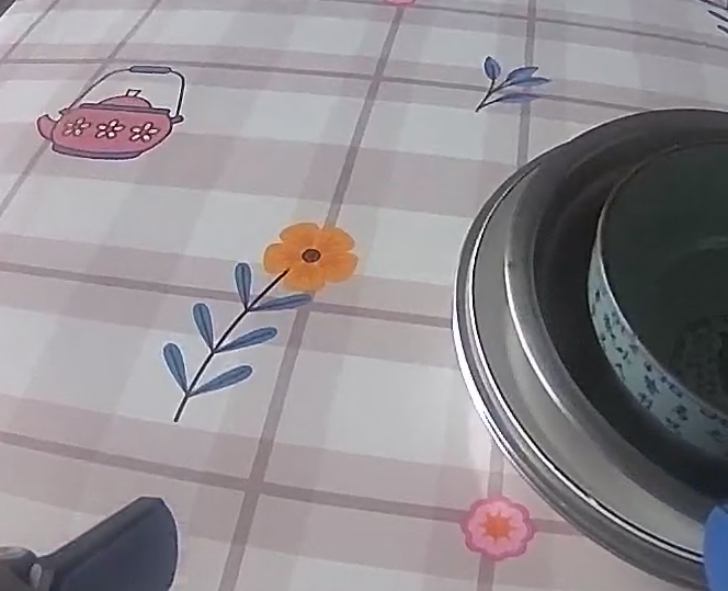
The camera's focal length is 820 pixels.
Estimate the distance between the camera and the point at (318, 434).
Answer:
26.2 cm
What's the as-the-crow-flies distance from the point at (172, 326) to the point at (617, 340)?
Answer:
16.3 cm
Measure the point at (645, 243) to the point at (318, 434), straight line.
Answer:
12.0 cm
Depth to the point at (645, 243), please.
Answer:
24.2 cm
